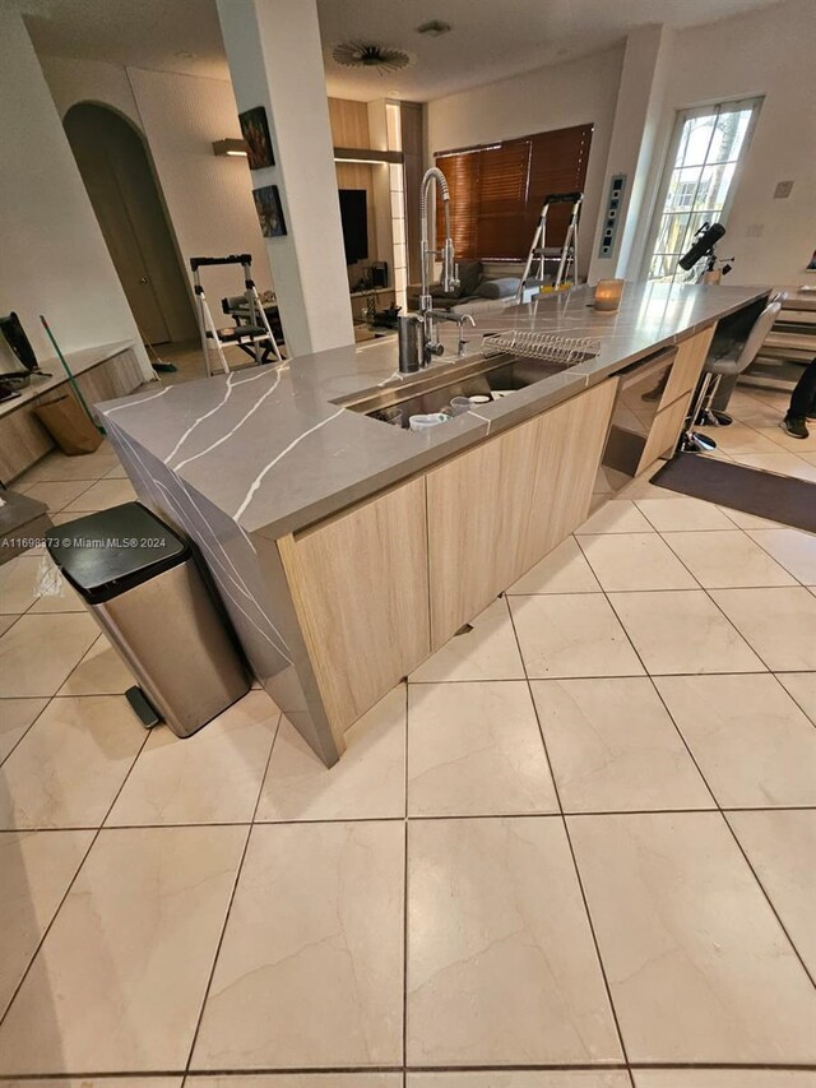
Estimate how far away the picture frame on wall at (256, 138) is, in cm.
262.6
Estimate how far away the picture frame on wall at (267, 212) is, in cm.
281.6
